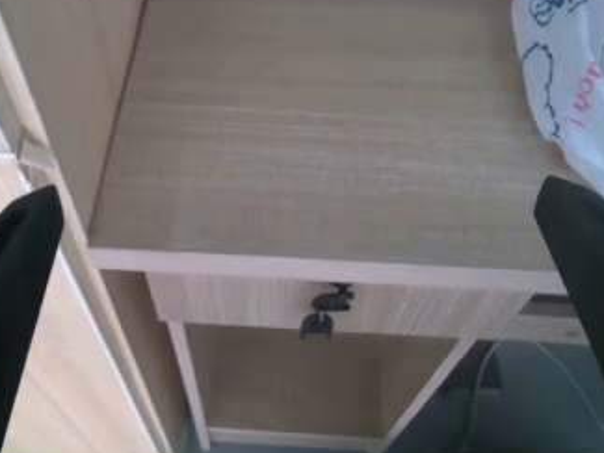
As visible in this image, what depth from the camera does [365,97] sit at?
1.593 feet

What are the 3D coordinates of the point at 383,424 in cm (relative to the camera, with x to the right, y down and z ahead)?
(11.7, 28.8, 90.4)

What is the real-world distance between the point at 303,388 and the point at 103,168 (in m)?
0.626

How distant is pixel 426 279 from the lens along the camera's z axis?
41.2 cm

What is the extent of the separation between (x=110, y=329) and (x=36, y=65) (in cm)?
26.0

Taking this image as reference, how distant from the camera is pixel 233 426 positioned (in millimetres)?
919

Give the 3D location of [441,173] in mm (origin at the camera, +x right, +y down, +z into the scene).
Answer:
(99, -37, 450)

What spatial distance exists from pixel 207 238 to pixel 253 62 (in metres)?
0.173

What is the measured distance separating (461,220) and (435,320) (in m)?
0.108

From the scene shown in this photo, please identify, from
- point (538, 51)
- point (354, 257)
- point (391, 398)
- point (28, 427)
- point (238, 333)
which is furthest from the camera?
point (238, 333)

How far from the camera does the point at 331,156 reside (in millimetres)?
449

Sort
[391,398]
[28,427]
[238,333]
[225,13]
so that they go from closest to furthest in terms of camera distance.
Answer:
1. [225,13]
2. [28,427]
3. [391,398]
4. [238,333]

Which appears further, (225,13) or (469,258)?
(225,13)

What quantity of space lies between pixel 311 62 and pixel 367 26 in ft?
0.222

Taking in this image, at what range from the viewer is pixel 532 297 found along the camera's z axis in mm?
505

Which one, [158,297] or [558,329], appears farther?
[558,329]

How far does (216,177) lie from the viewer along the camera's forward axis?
0.428 m

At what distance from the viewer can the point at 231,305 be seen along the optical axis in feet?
1.581

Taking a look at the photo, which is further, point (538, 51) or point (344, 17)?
point (344, 17)

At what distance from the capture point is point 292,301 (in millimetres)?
467

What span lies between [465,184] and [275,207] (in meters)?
0.136

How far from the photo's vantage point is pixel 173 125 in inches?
17.80

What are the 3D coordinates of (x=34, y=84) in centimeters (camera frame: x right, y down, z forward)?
(-12.8, -6.8, 28.4)
